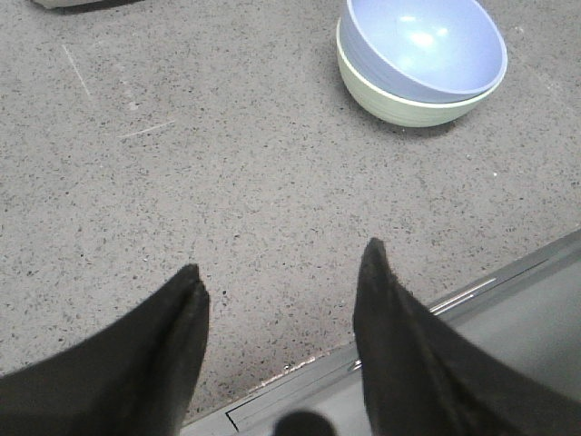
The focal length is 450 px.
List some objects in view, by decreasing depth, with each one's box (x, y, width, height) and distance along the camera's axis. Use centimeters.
light blue bowl: [340, 0, 167, 104], 39.5 cm
pale green bowl: [336, 20, 166, 107], 32.4 cm

